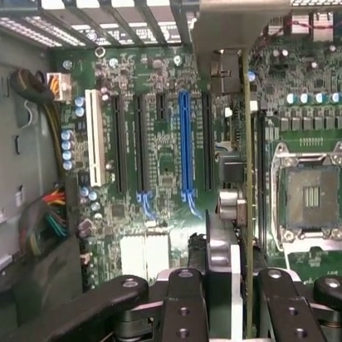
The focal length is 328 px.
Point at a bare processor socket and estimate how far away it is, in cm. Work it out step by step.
Pixel: (310, 196)
Edges: (311, 153), (312, 246)
Apparent size = sqrt((312 - 311)**2 + (246 - 153)**2) = 93 px
Real size ~ 8.7 cm
Distance = focal length * real size / apparent size = 328 * 8.7 / 93 = 30.7 cm
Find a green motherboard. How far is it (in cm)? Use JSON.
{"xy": [315, 85], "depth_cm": 29.8}
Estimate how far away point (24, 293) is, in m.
0.206
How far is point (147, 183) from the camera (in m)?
0.302
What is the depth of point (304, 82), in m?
0.298
